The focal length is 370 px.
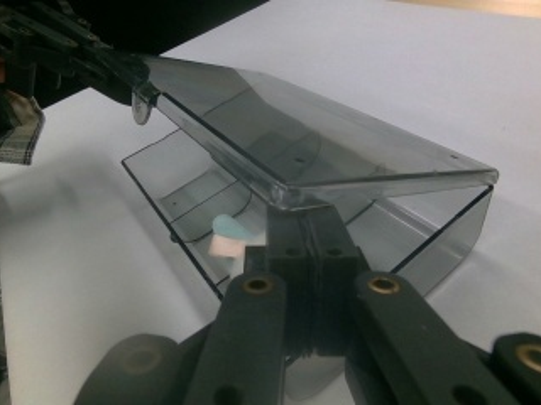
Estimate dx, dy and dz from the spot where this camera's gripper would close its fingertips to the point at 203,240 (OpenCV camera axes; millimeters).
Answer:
(-50, 16, 122)

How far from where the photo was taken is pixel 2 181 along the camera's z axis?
0.360 metres

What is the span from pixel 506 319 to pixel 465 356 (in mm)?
136

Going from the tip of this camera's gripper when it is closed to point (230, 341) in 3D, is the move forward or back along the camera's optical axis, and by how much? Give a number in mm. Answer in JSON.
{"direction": "back", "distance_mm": 57}

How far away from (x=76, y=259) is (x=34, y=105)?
122 millimetres

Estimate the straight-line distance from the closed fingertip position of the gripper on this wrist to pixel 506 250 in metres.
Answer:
0.133

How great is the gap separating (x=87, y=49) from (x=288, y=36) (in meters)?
0.294

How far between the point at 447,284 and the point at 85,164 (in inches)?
12.54

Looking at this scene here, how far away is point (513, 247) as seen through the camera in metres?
0.184

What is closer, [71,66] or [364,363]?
[364,363]

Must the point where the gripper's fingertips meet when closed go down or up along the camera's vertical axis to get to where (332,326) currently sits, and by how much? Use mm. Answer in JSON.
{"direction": "down", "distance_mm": 18}

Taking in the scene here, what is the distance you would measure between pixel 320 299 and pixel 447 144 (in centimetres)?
21.3

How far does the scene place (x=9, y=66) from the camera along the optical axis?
0.711ft

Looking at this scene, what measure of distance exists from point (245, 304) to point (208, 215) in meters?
0.190

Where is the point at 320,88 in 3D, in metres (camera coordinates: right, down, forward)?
(0.046, -0.106, 0.343)

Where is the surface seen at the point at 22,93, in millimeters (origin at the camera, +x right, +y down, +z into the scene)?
(-158, -70, 230)

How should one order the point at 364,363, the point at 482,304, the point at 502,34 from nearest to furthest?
the point at 364,363 < the point at 482,304 < the point at 502,34

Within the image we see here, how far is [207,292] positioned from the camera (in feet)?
0.683

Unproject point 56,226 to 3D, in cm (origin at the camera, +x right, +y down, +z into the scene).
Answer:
(-16.9, 1.9, 28.5)

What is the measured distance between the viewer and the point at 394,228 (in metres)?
0.209

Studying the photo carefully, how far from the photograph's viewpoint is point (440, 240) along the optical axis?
15.1cm

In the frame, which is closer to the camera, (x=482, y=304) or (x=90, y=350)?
(x=482, y=304)

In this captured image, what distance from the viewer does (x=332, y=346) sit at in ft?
0.258

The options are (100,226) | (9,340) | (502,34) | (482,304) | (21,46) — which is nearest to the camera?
(482,304)

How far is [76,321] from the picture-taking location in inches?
8.46

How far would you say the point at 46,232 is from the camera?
0.931 ft

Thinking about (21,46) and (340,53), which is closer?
(21,46)
